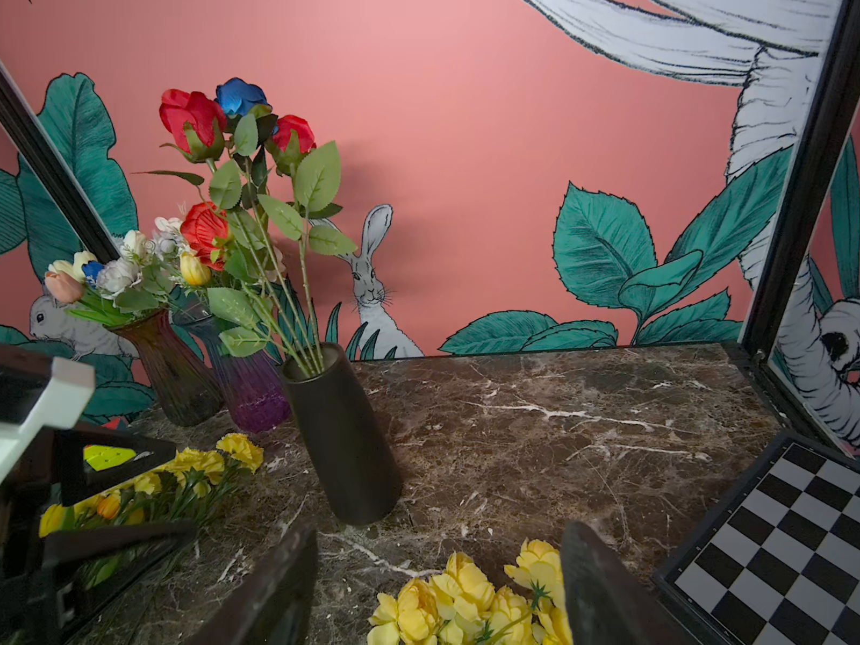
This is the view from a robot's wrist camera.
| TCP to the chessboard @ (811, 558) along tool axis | 13.8 cm |
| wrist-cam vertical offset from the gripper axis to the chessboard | down by 21.6 cm |
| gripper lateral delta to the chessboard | right by 32.5 cm |
